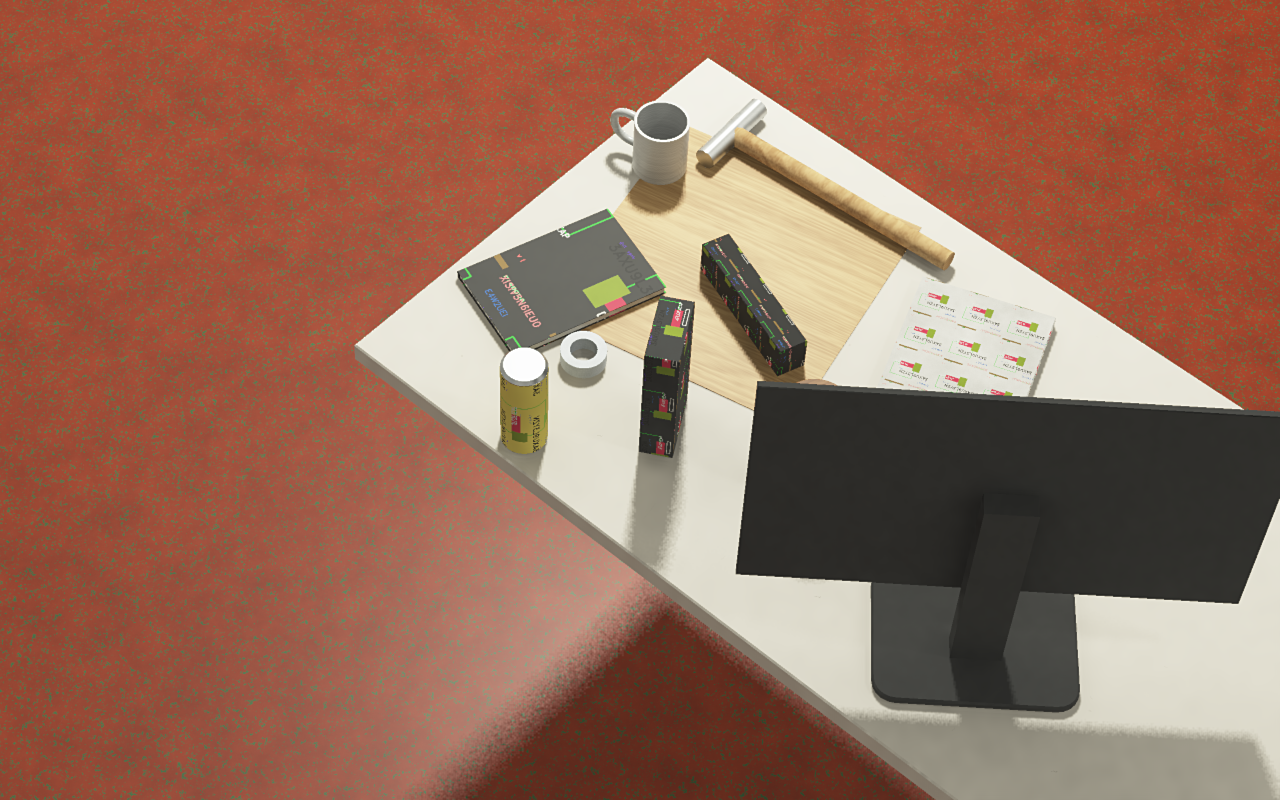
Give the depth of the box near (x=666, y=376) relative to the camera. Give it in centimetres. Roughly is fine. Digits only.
292
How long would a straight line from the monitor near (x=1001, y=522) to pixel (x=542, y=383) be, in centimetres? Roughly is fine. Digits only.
55
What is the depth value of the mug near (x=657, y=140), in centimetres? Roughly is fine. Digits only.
322
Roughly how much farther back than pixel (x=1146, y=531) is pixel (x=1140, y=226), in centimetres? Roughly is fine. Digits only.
148
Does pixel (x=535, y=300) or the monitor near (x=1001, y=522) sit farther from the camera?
pixel (x=535, y=300)
